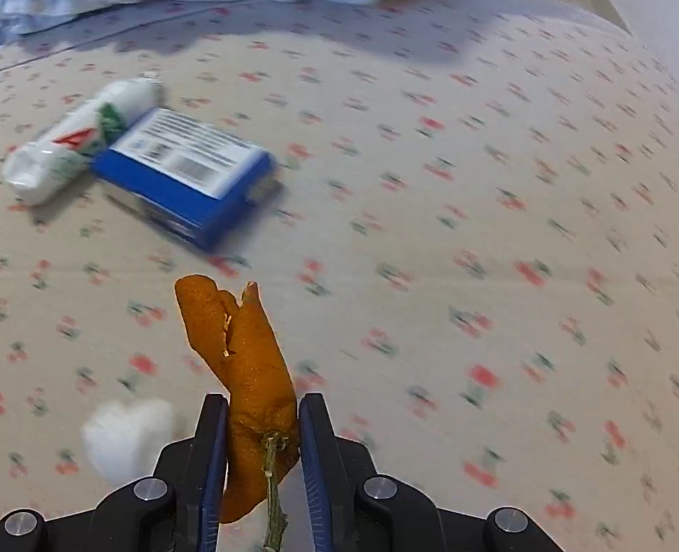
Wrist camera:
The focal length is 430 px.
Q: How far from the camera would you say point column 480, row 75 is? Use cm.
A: Approx. 29 cm
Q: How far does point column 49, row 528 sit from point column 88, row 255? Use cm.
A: Approx. 18 cm
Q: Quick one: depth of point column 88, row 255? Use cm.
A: Approx. 21 cm
